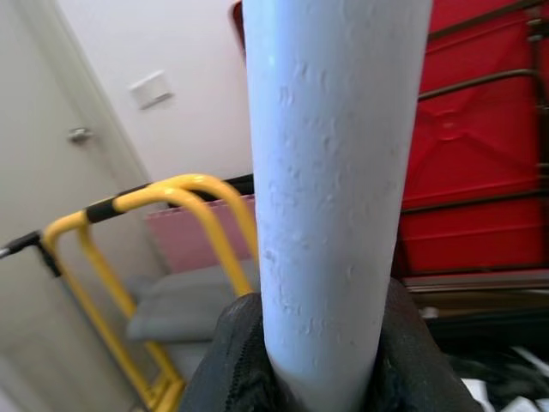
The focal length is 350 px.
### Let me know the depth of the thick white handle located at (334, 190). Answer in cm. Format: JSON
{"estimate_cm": 5.4}

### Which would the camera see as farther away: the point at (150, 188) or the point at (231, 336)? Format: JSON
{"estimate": "point at (150, 188)"}

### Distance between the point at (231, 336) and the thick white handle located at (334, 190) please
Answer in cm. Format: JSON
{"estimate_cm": 3.3}

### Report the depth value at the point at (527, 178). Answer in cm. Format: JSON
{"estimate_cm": 75.9}

